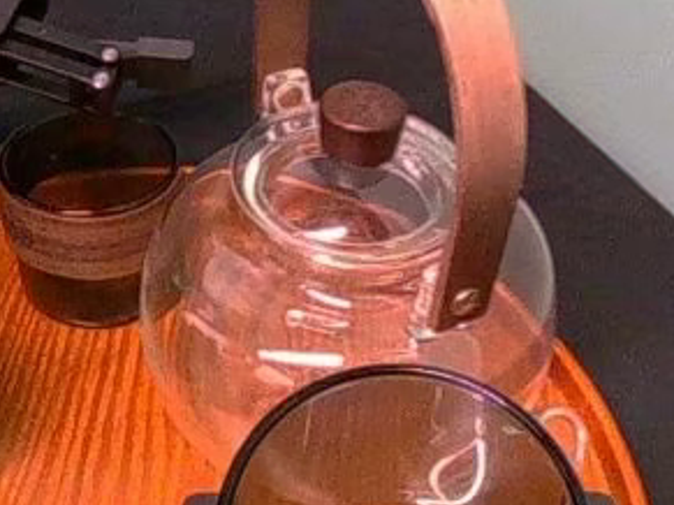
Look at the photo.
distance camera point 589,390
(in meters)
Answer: 0.338 meters.
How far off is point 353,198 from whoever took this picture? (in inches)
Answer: 11.1 inches.
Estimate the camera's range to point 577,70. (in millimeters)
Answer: 502 millimeters.
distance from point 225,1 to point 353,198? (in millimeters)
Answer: 350 millimeters.
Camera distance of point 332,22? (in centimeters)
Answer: 58.1 centimeters.
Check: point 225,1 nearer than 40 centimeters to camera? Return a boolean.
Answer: False
